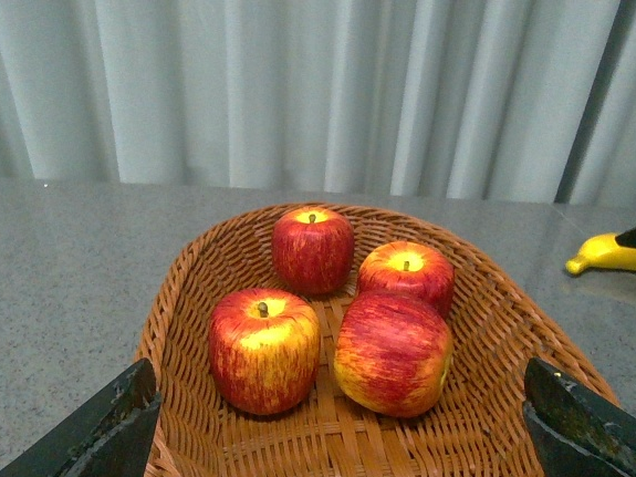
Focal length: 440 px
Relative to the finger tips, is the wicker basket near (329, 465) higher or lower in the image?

lower

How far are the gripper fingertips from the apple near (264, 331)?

139 mm

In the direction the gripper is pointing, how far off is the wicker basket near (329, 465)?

77 mm

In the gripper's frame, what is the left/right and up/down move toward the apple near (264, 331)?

left: 24 mm and down: 77 mm

